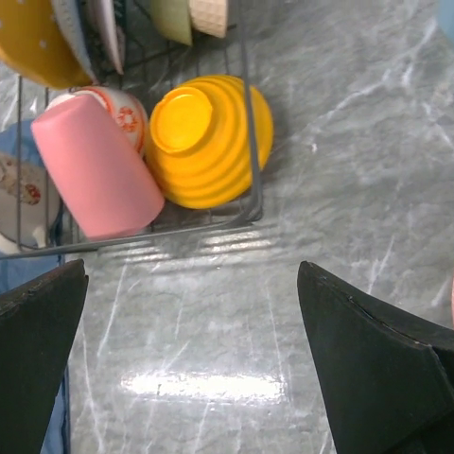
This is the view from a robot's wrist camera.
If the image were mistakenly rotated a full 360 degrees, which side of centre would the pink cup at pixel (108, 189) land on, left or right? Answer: left
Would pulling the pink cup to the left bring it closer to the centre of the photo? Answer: no
